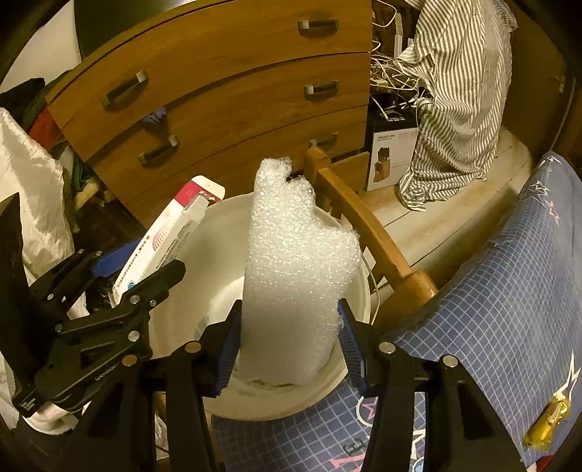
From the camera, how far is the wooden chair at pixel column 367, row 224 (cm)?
Depth: 23.3 cm.
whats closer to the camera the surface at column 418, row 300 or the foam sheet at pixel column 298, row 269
The foam sheet at pixel column 298, row 269 is closer.
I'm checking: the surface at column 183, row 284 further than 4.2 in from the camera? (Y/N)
Y
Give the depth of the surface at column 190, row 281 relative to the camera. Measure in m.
Maybe 0.273 m.
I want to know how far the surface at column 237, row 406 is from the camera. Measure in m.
0.177 m.
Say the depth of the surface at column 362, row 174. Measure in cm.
Around 76.2 cm.
